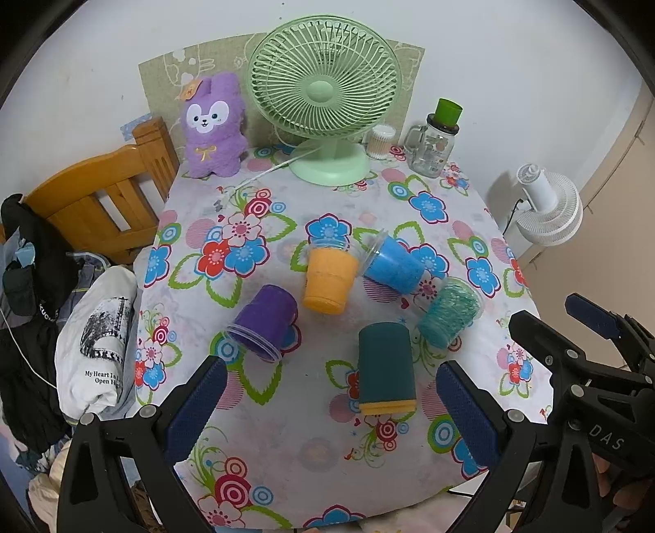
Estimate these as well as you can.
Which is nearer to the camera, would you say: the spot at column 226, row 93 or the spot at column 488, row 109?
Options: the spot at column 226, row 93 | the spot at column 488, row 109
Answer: the spot at column 226, row 93
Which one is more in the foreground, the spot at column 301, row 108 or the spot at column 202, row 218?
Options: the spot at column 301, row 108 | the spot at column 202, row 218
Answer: the spot at column 301, row 108
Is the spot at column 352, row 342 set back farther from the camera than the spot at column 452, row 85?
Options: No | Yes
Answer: No
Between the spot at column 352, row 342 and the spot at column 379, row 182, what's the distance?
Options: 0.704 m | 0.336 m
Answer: 0.336 m
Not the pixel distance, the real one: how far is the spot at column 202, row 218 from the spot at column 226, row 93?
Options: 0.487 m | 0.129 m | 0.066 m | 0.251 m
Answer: 0.251 m
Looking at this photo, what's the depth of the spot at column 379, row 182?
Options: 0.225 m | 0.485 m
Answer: 0.485 m
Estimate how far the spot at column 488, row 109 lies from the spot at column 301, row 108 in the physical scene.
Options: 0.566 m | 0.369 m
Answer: 0.566 m
